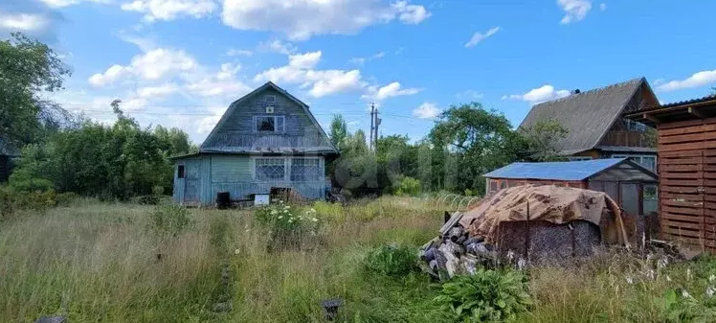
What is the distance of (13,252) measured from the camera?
5.58 meters

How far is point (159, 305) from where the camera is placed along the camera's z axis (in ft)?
15.3

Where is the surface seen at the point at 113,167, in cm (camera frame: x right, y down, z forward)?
(-1114, 27, 2051)

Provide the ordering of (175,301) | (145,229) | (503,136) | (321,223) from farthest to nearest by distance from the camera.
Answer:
(503,136)
(321,223)
(145,229)
(175,301)

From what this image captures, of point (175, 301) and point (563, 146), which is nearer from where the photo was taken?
point (175, 301)

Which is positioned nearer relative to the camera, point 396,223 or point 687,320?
point 687,320

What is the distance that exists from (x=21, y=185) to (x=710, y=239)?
20.8m

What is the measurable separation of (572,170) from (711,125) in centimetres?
330

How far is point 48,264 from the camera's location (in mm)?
5306

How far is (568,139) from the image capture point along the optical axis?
24.2m

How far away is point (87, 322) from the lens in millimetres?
4044

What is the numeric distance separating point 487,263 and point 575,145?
19976 millimetres

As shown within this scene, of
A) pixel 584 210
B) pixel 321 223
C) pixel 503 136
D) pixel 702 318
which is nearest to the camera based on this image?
pixel 702 318

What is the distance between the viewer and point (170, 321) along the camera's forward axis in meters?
4.37

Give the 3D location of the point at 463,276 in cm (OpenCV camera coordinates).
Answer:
(116, 126, 497)

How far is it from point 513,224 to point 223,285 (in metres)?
3.89

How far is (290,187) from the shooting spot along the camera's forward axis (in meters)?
21.1

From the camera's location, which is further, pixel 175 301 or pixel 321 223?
pixel 321 223

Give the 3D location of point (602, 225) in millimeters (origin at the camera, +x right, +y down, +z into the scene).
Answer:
(3433, 902, 6364)

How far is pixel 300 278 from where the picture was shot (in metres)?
5.13

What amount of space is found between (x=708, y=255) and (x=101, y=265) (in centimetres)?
880

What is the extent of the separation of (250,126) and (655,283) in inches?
761

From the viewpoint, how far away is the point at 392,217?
35.6 feet
